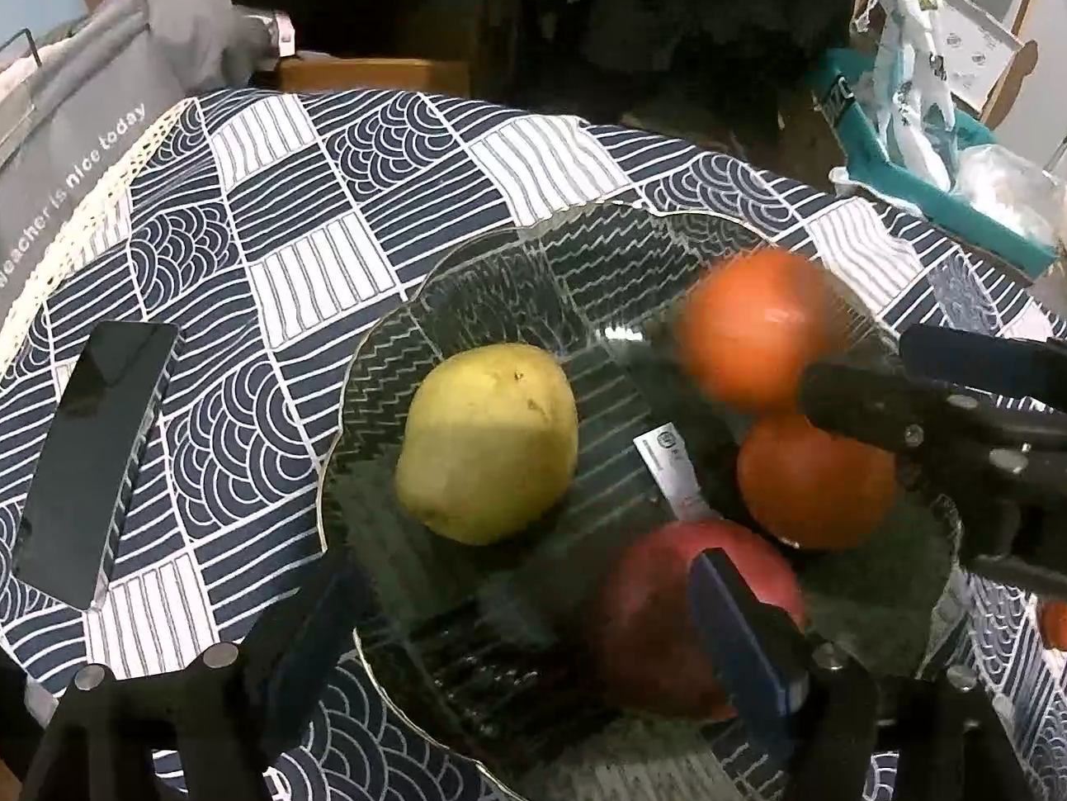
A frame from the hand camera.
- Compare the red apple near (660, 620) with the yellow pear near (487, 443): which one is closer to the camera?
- the red apple
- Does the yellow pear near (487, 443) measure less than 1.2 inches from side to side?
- no
